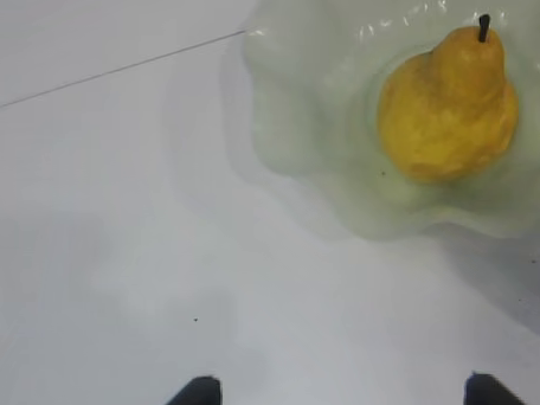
Prompt: how wide the pear at pixel (448, 105) is in millimeters? Digits only.
Response: 71

Prompt: In this picture, how far from the camera is the pear at pixel (448, 105) in millimeters? Digits only.
Response: 284

Prompt: I want to know how far the plate at pixel (307, 117) is from the camera. I need it in millimeters. Digits only.
Response: 348

